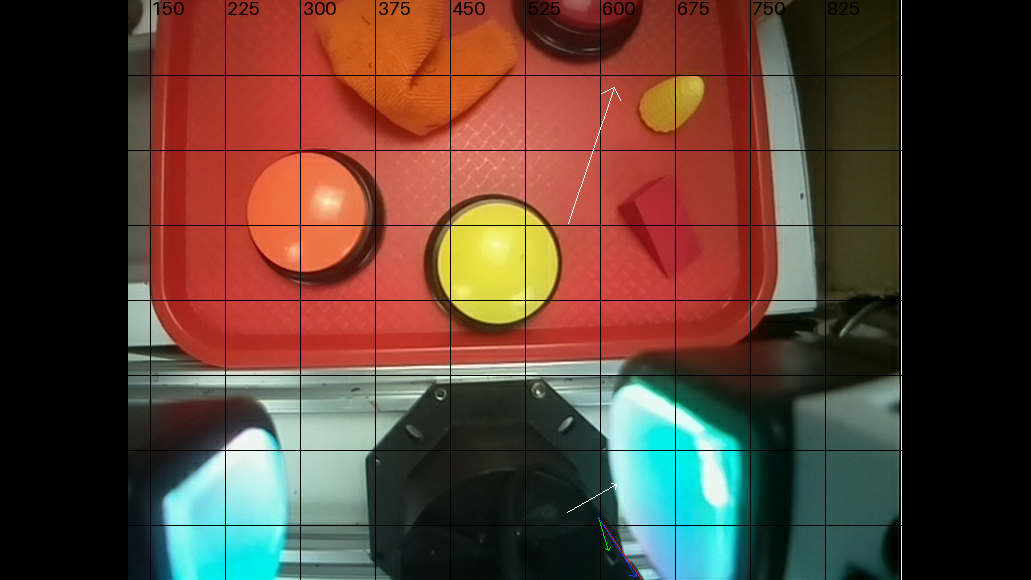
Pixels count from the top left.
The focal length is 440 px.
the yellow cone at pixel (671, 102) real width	3.0 cm.
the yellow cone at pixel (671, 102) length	4.2 cm.
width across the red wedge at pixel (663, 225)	3.5 cm.
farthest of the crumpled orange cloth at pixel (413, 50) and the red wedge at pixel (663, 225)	The red wedge.
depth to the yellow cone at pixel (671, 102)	27.1 cm.
